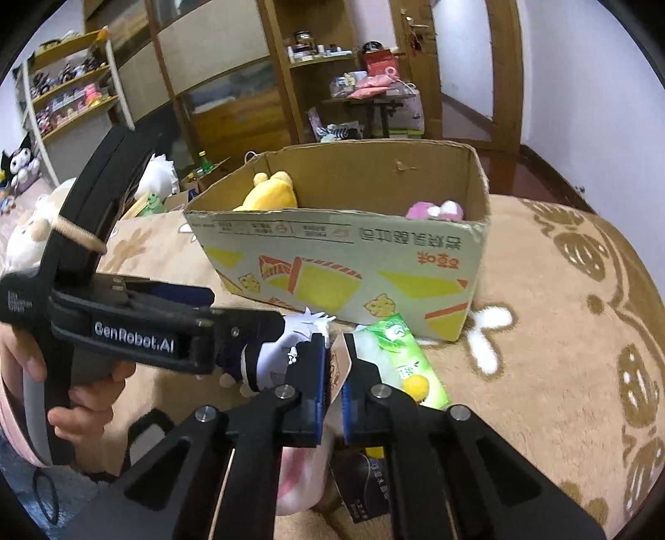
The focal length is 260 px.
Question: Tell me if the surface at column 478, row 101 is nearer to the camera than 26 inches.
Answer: No

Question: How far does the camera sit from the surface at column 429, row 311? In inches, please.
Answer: 6.6 inches

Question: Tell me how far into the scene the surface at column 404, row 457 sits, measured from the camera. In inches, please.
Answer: 2.0 inches

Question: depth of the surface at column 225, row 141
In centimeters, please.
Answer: 128.8 centimeters

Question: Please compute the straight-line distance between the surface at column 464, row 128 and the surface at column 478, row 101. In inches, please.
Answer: 10.5 inches

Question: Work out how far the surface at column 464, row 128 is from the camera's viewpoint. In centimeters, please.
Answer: 149.5 centimeters

